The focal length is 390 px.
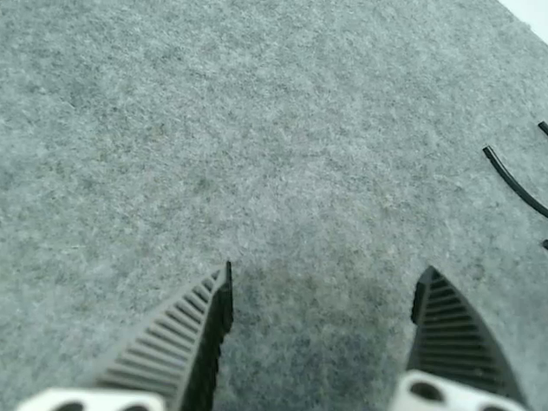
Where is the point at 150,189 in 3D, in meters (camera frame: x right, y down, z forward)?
(-0.053, -0.007, 0.168)

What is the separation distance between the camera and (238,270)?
170mm

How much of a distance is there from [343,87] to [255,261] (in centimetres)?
12.5

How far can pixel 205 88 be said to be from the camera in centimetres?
19.8

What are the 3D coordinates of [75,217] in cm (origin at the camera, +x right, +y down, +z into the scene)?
(-7.8, 0.5, 15.3)

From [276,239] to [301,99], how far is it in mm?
86

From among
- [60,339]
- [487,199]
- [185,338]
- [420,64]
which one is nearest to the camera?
[185,338]

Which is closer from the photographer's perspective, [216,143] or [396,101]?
[216,143]

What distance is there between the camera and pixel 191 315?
0.098 meters

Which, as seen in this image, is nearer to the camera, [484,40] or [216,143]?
[216,143]

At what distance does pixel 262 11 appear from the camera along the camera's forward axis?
0.768ft

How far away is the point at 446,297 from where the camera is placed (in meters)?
0.101

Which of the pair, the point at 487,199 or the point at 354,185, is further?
the point at 487,199

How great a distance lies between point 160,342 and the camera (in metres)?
0.088

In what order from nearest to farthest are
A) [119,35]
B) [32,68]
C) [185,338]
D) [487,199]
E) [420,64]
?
[185,338] → [32,68] → [119,35] → [487,199] → [420,64]

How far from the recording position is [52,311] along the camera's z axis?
139 millimetres

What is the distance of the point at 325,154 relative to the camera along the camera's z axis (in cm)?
21.2

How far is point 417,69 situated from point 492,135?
0.070 m

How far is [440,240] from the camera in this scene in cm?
22.0

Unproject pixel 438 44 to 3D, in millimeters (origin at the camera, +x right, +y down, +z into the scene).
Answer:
(121, -119, 290)

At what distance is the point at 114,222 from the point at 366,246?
0.120 meters

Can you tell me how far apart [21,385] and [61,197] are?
0.068 meters

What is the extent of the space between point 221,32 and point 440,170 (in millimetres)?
152
